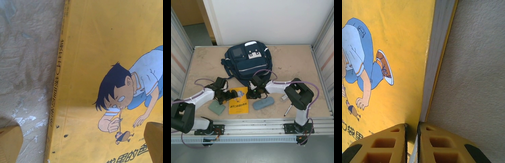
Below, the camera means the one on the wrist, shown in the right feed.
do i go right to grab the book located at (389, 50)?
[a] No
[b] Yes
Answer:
a
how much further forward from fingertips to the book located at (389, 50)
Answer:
1.6 centimeters
